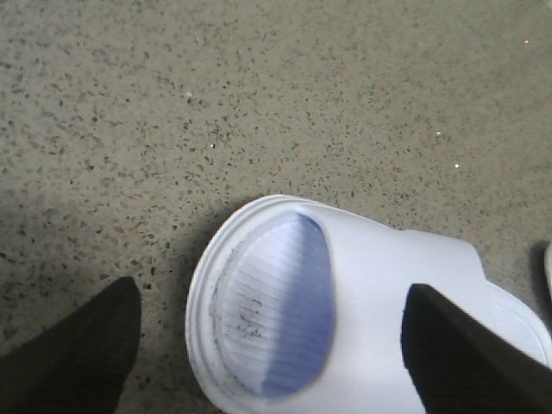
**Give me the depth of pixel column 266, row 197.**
19.2 centimeters

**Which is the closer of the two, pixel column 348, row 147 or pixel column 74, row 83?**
pixel column 74, row 83

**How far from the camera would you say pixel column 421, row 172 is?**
29.1 centimeters

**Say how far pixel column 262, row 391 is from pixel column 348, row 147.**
15.1 centimeters

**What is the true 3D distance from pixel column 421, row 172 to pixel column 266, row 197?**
14.3 centimeters

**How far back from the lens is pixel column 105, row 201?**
17.0 centimeters

